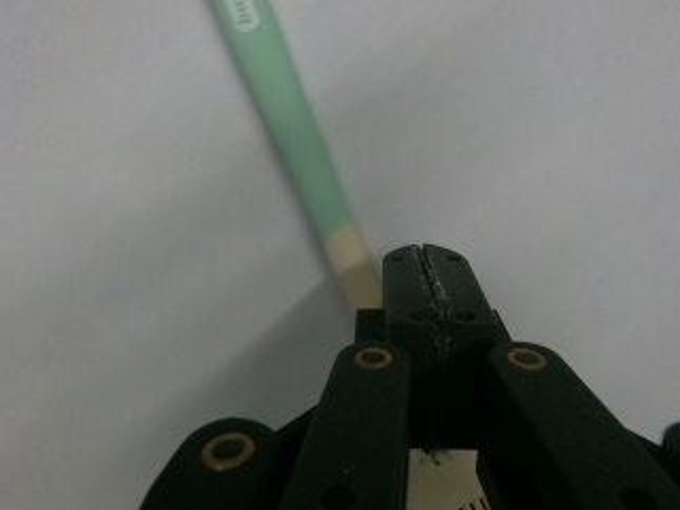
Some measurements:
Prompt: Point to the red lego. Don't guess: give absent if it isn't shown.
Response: absent

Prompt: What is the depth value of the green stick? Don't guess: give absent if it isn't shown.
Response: about 13.8 centimetres

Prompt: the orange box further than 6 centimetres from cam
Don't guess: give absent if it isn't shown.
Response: absent

